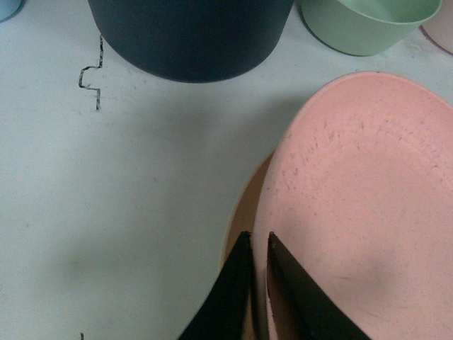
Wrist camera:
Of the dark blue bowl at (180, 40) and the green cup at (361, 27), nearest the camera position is the dark blue bowl.
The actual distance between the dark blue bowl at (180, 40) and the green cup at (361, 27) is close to fifteen centimetres.
